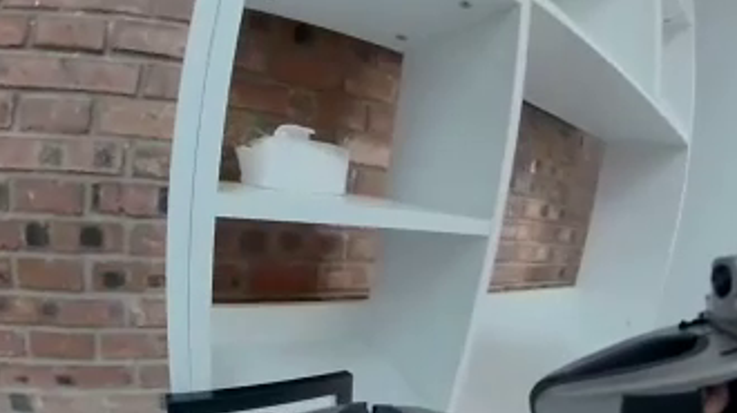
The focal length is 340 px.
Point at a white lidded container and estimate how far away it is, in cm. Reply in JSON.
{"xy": [286, 159], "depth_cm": 34.1}
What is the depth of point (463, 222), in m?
0.311
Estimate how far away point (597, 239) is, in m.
0.846
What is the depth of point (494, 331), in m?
0.702
